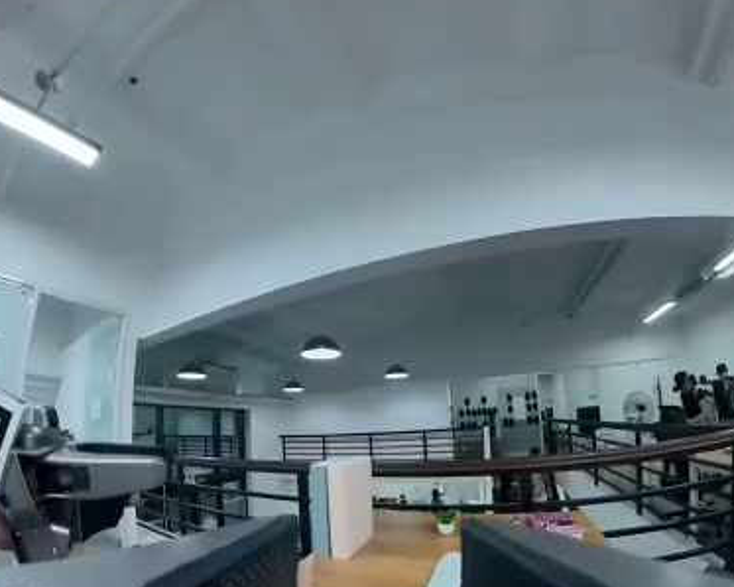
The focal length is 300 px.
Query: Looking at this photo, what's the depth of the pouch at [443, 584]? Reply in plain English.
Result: The depth of the pouch at [443, 584] is 49.2 centimeters.
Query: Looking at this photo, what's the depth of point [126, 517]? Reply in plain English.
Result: The depth of point [126, 517] is 180.5 centimeters.
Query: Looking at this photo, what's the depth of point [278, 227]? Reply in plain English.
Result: The depth of point [278, 227] is 227.7 centimeters.
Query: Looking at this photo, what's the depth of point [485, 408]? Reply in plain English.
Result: The depth of point [485, 408] is 655.6 centimeters.
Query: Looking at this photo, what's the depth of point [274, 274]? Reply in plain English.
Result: The depth of point [274, 274] is 209.5 centimeters.
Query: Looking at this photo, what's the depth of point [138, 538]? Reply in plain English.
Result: The depth of point [138, 538] is 180.7 centimeters.
